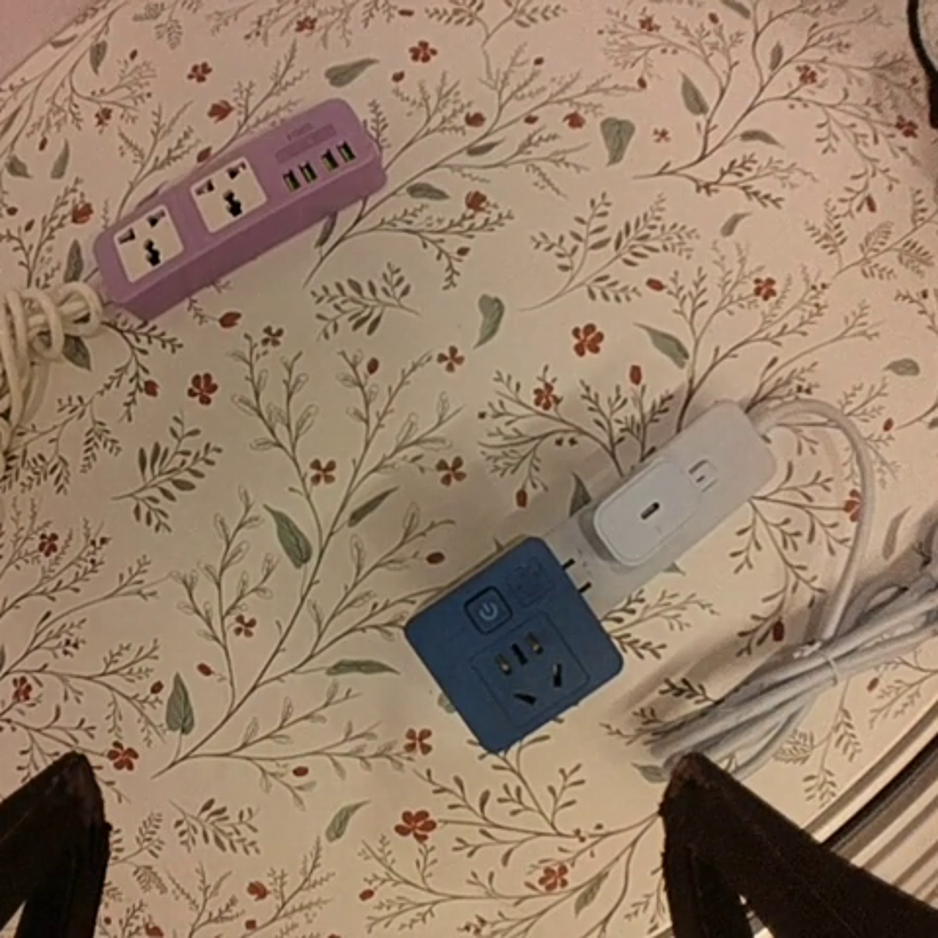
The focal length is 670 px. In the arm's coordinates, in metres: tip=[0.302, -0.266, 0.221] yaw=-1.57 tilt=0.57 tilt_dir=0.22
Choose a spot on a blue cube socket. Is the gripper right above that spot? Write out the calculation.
Blue cube socket: at (512, 643)
Going straight down, the gripper lands at: (436, 658)
Gap right in the image: about 0.027 m
Gap up in the image: about 0.005 m
Image right, in the arm's axes = (cos(yaw), sin(yaw)) = (cos(-1.57), sin(-1.57)) = (0.001, -1.000)
Image up, in the arm's axes = (-sin(yaw), cos(yaw)) = (1.000, 0.001)
Move = gap right * image right + gap up * image up = 0.027 * (0.001, -1.000) + 0.005 * (1.000, 0.001) = (0.005, -0.027) m
Target = tip + move = (0.302, -0.266) + (0.005, -0.027) = (0.307, -0.293) m
Distance to move = sqrt(0.005^2 + (-0.027)^2) = 0.027 m
Lined up (within 0.02 m)? 0.027 >= 0.02, so no
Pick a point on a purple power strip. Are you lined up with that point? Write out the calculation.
Purple power strip: at (313, 165)
Going straight down, the gripper lands at: (436, 658)
Gap right in the image: about -0.062 m
Gap up in the image: about 0.227 m
Image right, in the arm's axes = (cos(yaw), sin(yaw)) = (cos(-1.57), sin(-1.57)) = (0.001, -1.000)
Image up, in the arm's axes = (-sin(yaw), cos(yaw)) = (1.000, 0.001)
Move = gap right * image right + gap up * image up = -0.062 * (0.001, -1.000) + 0.227 * (1.000, 0.001) = (0.227, 0.062) m
Target = tip + move = (0.302, -0.266) + (0.227, 0.062) = (0.529, -0.204) m
Distance to move = sqrt(0.227^2 + 0.062^2) = 0.235 m
Lined up (within 0.02 m)? 0.235 >= 0.02, so no
